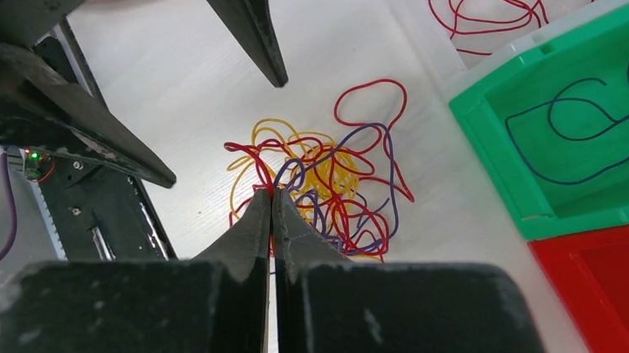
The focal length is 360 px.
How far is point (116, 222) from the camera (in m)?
0.404
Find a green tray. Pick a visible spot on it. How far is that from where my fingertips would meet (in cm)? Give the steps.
Where the fingertips would meet: pixel (271, 194), depth ~ 15.0 cm
Green tray: pixel (598, 42), depth ~ 24.5 cm
Forward = object depth - fingertip depth = 24.5 - 15.0 = 9.5 cm
Right of the fingertips ~ 22.3 cm
Down from the fingertips ~ -9.4 cm
Straight-line distance = sqrt(forward**2 + right**2 + down**2) = sqrt(9.5**2 + 22.3**2 + (-9.4)**2) = 26.0 cm
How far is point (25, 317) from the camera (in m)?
0.031
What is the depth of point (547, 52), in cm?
23.5
